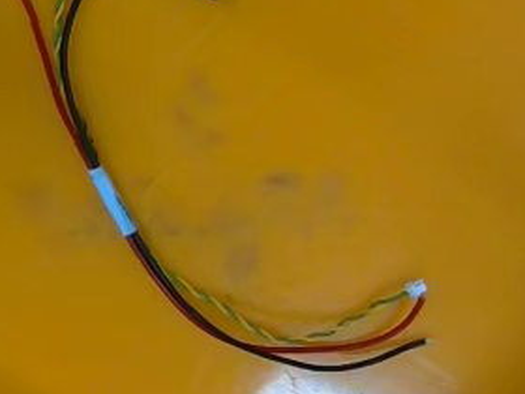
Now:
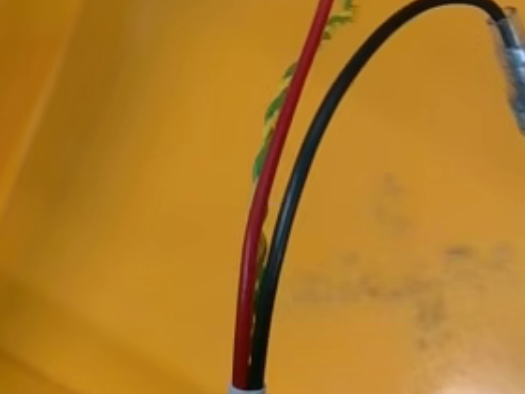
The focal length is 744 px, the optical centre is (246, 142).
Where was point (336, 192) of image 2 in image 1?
[128, 89]
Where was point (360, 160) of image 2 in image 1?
[161, 48]
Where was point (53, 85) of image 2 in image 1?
out of view
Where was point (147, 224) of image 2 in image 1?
out of view
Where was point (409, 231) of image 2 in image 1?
[219, 149]
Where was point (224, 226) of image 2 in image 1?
out of view
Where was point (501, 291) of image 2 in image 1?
[328, 235]
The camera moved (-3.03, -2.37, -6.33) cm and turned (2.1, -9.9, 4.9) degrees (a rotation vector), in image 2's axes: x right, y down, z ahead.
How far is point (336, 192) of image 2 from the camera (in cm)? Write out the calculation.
Match in image 1: (128, 89)
Lens distortion: small
Corrected for the turn = (128, 89) rotated by (-2.1, 9.9, -4.9) degrees = (255, 122)
Parallax in x = 255 − 336 = -81 px
Pixels from centre = 255 − 246 = 9 px
Depth = (focal length × move right − pixels from centre × move ahead) / parallax = (744 × (-3.03) − 9 × (-6.33)) / (-81) = (-2254.32 − (-56.97)) / (-81) = -2197.35 / (-81) = 27.1 cm
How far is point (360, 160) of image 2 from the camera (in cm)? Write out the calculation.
Match in image 1: (161, 48)
Lens distortion: small
Corrected for the turn = (161, 48) rotated by (-2.1, 9.9, -4.9) degrees = (283, 78)
Parallax in y = 78 − 160 = -82 px
Pixels from centre = 78 − 142 = -64 px
Depth = (focal length × move down − pixels from centre × move ahead) / parallax = (744 × (-2.37) − (-64) × (-6.33)) / (-82) = (-1763.28 − 405.12) / (-82) = -2168.4 / (-82) = 26.4 cm
